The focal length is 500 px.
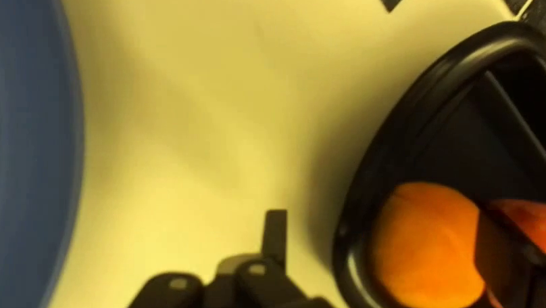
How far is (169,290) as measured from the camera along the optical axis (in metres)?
0.111

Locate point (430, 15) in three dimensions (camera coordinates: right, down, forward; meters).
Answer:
(0.075, -0.066, 0.236)

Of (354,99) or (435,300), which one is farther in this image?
(354,99)

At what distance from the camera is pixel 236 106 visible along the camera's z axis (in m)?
0.201

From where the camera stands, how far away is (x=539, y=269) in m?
0.124

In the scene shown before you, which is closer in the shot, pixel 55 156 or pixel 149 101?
pixel 55 156

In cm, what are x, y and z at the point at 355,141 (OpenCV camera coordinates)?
(3.8, -0.6, 22.4)

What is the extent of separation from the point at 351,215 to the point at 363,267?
22mm

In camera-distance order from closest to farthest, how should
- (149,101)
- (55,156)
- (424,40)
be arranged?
(55,156) < (149,101) < (424,40)

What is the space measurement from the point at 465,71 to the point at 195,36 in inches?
4.39

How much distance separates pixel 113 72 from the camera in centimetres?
18.2

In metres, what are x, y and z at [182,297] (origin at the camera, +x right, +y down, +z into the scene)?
(-0.020, 0.032, 0.109)

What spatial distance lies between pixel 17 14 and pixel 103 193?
0.065 meters

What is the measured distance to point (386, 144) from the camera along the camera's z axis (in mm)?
201

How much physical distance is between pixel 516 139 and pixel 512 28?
69mm

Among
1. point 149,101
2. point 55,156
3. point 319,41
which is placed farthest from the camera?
point 319,41

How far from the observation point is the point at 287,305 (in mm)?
99

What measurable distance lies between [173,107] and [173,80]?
1.0cm

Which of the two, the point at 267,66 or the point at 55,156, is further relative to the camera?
the point at 267,66

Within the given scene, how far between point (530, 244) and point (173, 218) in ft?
0.410

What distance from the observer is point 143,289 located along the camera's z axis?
4.49 inches

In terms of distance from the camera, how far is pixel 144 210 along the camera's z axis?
0.189 metres

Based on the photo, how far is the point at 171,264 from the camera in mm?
194
